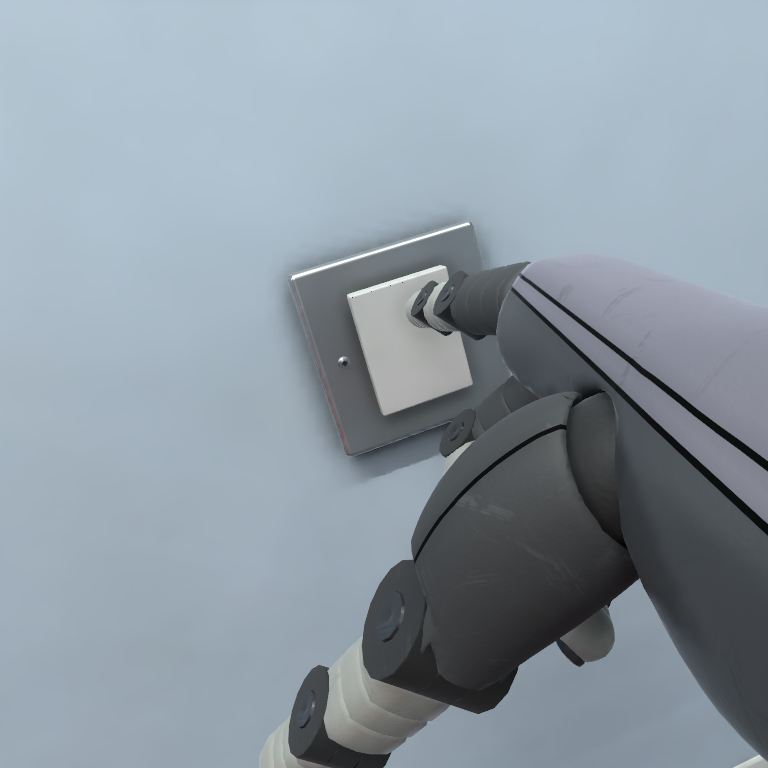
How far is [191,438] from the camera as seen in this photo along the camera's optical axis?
0.820 feet

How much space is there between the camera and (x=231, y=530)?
0.261 meters

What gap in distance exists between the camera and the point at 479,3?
245 millimetres

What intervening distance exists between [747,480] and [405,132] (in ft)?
0.755

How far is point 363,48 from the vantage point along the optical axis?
0.782 feet

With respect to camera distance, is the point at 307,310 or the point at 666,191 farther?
the point at 666,191

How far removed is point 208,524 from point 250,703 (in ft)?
0.313

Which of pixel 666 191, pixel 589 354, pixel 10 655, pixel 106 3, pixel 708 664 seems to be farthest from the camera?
pixel 666 191

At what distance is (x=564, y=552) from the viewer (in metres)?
0.074

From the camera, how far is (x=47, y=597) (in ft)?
0.815

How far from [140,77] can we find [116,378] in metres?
0.121

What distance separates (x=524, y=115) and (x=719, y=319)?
22.2 cm

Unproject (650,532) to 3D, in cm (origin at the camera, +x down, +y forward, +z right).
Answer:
(1.6, 6.1, 2.9)

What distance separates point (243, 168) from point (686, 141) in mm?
212

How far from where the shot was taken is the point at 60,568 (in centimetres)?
24.8

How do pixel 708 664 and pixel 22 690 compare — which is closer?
pixel 708 664

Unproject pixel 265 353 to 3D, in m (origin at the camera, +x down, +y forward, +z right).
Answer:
(-0.014, 0.251, -0.053)

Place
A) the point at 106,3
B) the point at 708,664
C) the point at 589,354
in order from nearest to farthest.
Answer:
the point at 708,664, the point at 589,354, the point at 106,3

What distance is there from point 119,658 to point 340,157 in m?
0.247

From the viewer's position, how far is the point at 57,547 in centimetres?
24.6

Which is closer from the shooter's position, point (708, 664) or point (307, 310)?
point (708, 664)

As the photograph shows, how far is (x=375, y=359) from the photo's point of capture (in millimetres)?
245

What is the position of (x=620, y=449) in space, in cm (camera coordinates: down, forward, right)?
(0.8, 6.8, 2.8)
